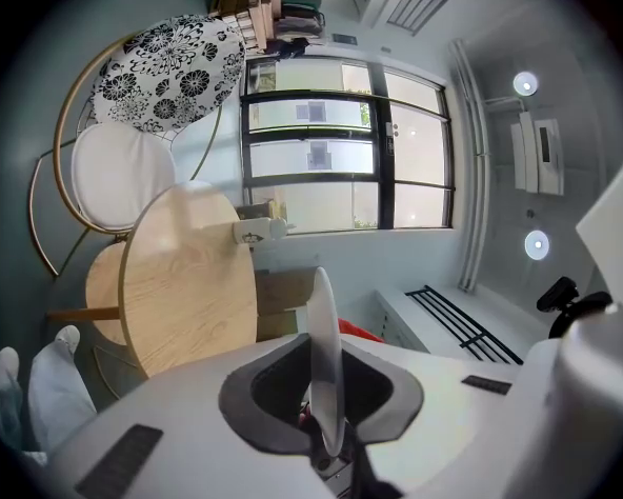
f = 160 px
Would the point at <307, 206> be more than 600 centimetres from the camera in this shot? no
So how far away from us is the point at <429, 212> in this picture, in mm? It's 2877 millimetres away.
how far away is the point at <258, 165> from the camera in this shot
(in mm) Somewhere near 2480 millimetres.
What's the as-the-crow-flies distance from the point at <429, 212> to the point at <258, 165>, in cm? About 348.4 centimetres apart.
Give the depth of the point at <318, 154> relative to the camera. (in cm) I'd estimate 251.3 centimetres.
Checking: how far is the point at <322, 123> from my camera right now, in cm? It's 236.6 centimetres away.
